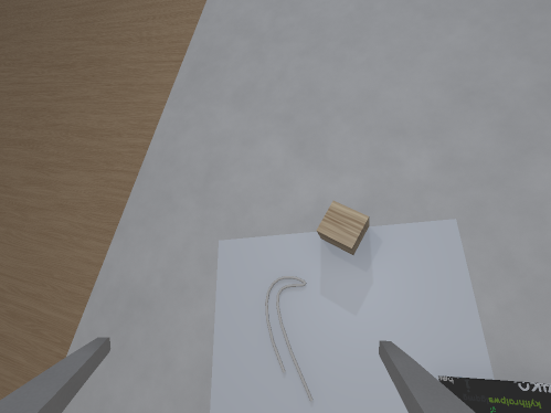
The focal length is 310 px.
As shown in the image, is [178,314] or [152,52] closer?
[178,314]

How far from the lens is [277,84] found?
494 millimetres

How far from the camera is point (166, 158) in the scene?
19.96 inches

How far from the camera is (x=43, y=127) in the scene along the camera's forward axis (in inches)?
74.15

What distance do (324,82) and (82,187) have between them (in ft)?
5.203

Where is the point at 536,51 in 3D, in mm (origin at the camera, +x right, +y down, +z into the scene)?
(333, -198, 394)

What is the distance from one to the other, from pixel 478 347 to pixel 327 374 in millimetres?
154

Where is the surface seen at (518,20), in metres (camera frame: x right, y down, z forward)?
(0.328, -0.251, 0.415)

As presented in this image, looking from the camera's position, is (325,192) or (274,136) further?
(274,136)

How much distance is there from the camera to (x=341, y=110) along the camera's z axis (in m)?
0.444

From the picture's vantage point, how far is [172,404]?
370mm

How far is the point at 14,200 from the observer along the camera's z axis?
172.8 cm

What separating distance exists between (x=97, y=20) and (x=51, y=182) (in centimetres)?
124.7

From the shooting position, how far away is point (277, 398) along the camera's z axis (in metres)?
0.340

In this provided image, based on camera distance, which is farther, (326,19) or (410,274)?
(326,19)

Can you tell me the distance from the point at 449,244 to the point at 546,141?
0.541 ft

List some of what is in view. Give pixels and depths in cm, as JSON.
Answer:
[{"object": "block", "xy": [343, 228], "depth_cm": 34.4}]

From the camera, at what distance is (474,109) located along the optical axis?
39.0cm
